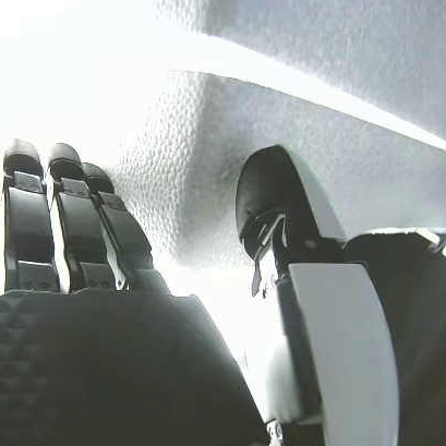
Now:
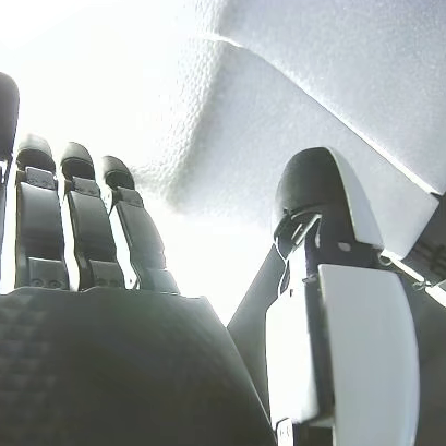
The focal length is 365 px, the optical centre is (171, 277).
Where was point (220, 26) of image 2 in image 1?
[208, 24]
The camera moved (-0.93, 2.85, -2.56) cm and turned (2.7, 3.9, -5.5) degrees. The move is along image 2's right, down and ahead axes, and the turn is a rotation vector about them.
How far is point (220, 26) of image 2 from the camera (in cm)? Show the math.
In image 1: (208, 24)
Lens distortion: too large to triangulate
Depth by eye ≈ 15.5 cm
